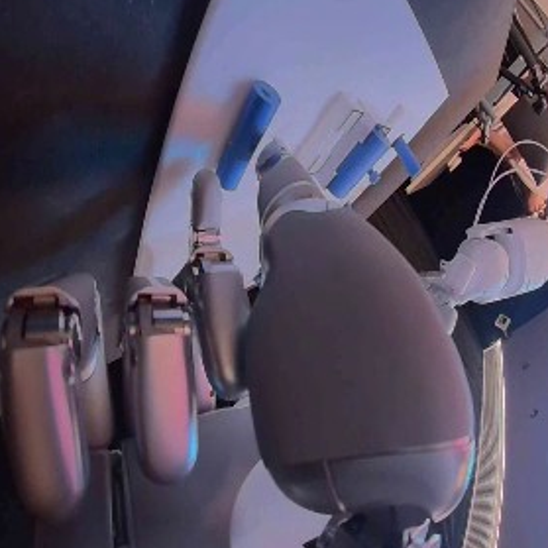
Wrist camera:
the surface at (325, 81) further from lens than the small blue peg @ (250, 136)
Yep
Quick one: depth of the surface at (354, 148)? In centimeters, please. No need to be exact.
Around 20 cm
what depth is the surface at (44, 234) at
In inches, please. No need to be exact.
Around 4 in
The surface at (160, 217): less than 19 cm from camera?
Yep
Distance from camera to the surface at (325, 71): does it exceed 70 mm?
Yep
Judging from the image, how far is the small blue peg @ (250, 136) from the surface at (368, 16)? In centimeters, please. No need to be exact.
Around 9 cm
